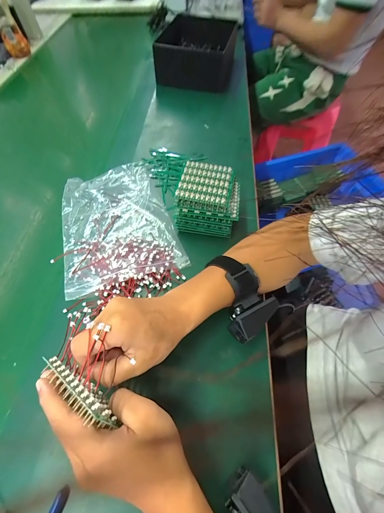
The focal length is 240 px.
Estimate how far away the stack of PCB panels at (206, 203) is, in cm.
38.3
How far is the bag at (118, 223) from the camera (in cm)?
39.6
